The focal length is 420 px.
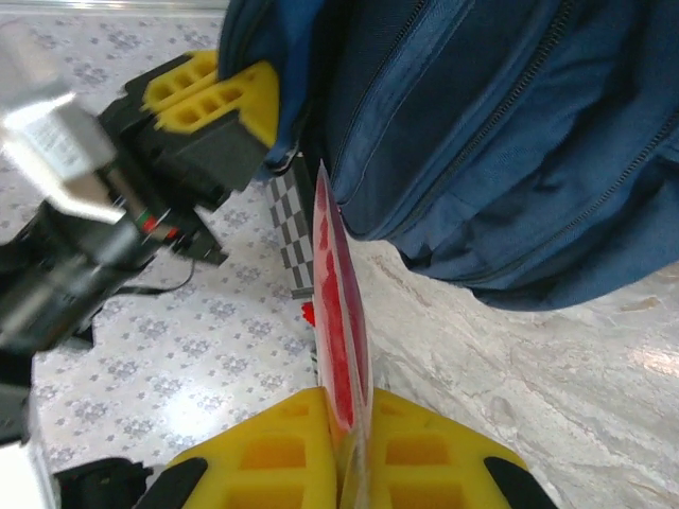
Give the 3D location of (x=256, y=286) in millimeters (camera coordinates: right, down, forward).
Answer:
(-172, 65, 844)

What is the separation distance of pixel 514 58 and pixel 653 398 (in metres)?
0.243

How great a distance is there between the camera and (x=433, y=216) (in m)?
0.227

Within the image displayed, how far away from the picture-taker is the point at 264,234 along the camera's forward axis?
0.849m

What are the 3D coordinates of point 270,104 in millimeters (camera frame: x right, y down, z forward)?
(-37, -79, 216)

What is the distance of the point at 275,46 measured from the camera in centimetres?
20.6

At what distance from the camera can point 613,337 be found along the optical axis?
275mm

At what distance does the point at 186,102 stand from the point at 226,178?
0.138 feet

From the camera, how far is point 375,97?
0.192 m

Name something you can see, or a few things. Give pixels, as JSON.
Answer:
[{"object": "flat red packet", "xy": [342, 308]}]

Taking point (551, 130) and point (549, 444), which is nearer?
point (551, 130)

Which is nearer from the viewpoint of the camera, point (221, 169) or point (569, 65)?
point (569, 65)

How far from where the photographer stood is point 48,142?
0.149 m

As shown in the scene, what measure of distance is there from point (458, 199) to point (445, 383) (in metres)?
0.318

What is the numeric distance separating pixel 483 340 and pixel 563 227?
22.9 cm

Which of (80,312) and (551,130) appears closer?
(551,130)

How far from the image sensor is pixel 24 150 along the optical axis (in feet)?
0.479

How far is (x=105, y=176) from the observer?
0.634ft
